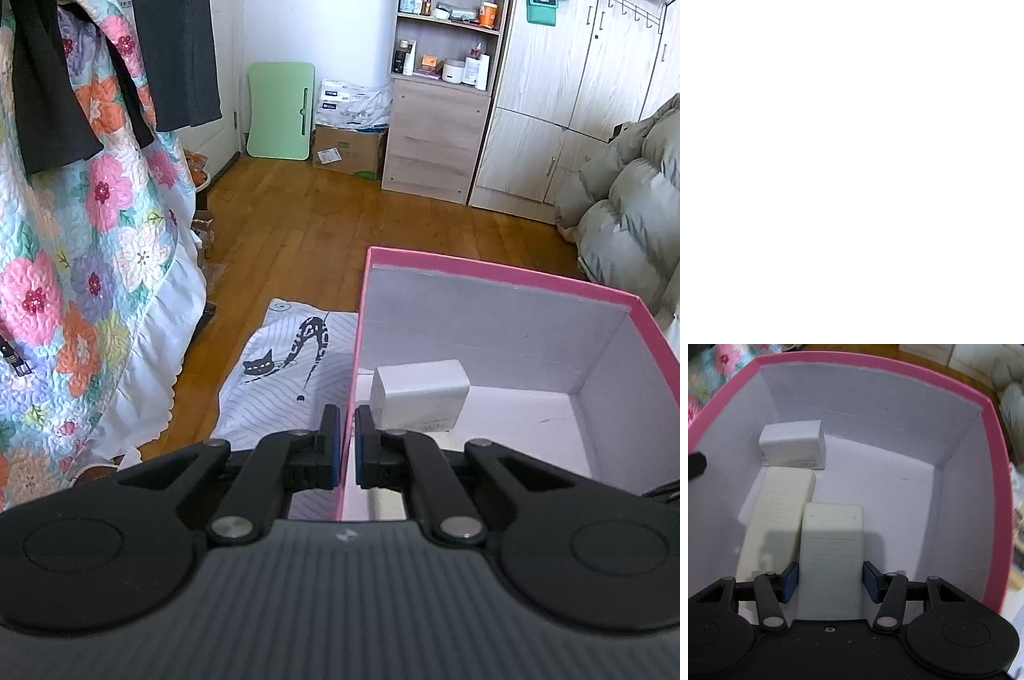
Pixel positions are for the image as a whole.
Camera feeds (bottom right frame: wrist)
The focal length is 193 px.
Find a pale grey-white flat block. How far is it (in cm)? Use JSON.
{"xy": [832, 551], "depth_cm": 13.4}
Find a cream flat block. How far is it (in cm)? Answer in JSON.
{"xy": [778, 512], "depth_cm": 16.2}
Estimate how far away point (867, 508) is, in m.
0.183
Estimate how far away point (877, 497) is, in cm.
18.4
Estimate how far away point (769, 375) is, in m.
0.132
